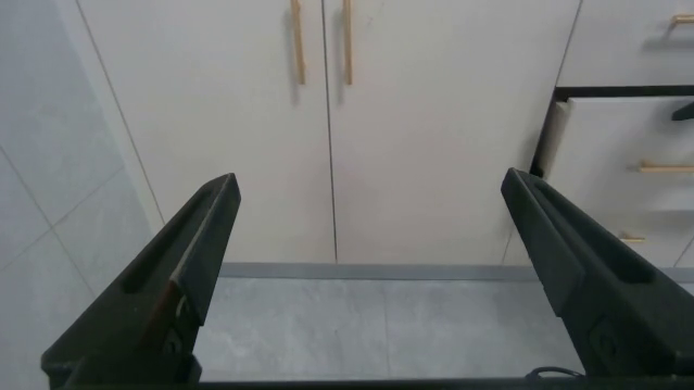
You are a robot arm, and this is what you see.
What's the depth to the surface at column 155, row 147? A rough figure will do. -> roughly 725 mm
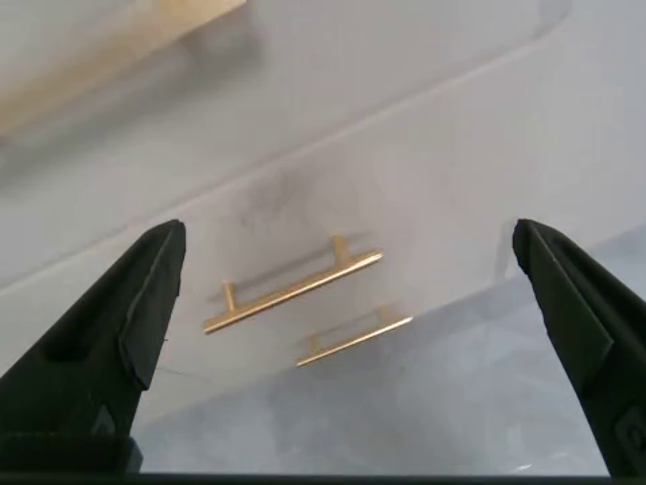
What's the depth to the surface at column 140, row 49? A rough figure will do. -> roughly 159 mm
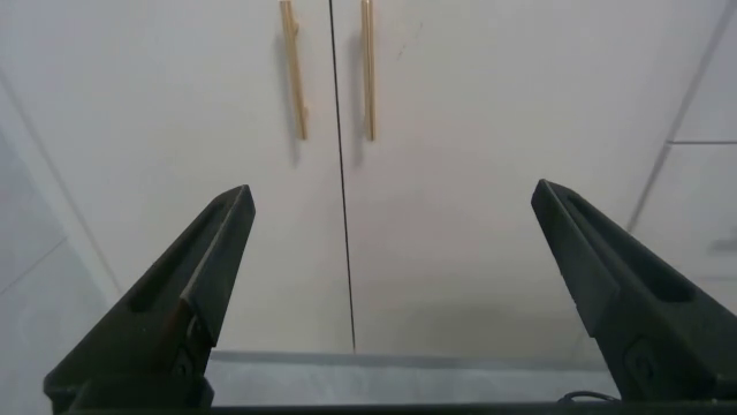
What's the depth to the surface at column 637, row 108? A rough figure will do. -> roughly 435 mm
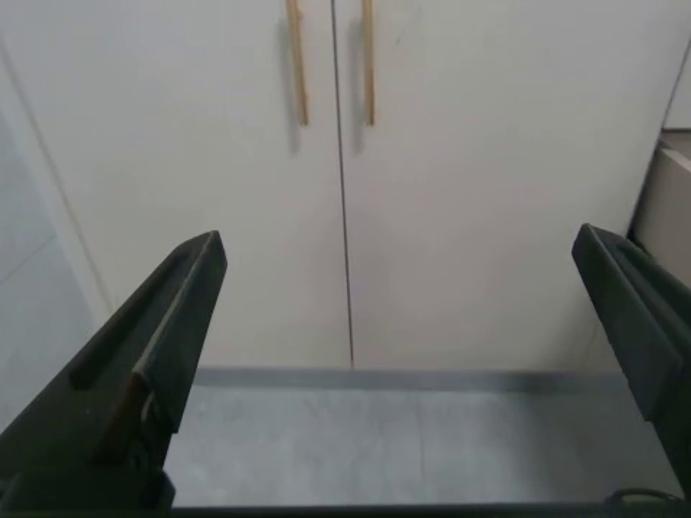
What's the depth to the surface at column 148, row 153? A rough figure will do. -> roughly 645 mm
